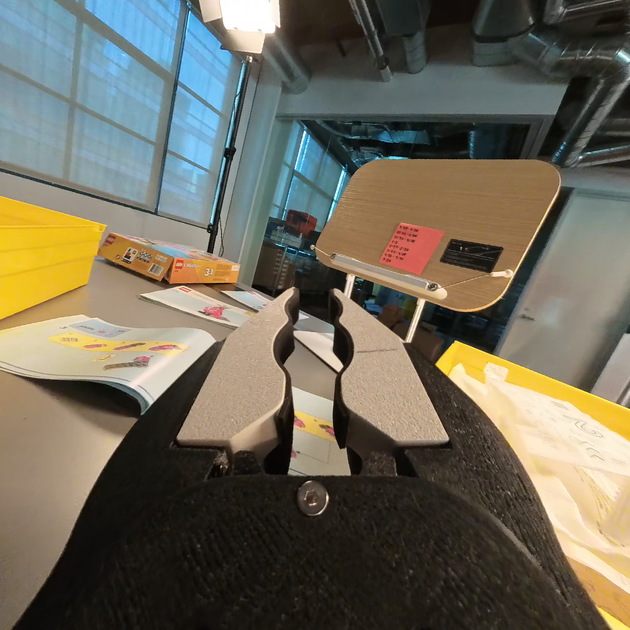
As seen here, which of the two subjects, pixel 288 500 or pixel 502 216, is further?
pixel 502 216

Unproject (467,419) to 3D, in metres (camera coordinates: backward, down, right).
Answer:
(-0.068, 0.027, 0.039)

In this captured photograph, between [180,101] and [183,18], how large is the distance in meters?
0.70

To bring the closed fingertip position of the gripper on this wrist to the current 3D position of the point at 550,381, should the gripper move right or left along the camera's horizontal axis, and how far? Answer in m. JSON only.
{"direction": "right", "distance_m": 0.290}

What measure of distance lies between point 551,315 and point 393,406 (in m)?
4.17

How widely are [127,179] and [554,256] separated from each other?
4.81 meters

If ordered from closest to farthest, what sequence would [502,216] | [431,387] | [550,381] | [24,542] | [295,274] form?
[431,387] → [24,542] → [550,381] → [502,216] → [295,274]

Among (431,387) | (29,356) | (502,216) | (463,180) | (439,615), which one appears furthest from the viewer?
(463,180)

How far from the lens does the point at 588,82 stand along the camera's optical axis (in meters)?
2.16

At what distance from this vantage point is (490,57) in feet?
7.13

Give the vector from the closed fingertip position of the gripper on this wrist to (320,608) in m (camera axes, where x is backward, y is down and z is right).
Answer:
(0.115, 0.056, 0.001)

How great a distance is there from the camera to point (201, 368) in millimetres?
84

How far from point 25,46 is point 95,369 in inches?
129.00

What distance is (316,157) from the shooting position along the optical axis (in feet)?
16.11

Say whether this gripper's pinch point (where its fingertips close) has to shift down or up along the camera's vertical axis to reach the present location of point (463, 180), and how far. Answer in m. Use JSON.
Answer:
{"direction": "up", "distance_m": 0.197}

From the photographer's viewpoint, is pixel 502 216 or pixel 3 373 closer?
pixel 3 373

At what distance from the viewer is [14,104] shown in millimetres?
1980

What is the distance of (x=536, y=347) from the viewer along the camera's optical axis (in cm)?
323.9

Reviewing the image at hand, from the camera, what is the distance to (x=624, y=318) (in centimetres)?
286.2

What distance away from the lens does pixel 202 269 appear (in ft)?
2.16

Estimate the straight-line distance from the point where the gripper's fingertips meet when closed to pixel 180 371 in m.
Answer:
0.17

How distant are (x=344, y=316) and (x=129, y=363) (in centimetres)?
21.6

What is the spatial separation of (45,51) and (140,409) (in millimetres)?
3354

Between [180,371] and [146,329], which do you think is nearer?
[180,371]

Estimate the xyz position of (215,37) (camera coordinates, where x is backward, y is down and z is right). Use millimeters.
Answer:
(-2875, -3021, -1080)

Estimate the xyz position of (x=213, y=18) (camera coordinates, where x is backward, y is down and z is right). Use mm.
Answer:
(-906, -1018, -347)

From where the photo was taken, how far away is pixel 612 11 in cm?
183.9
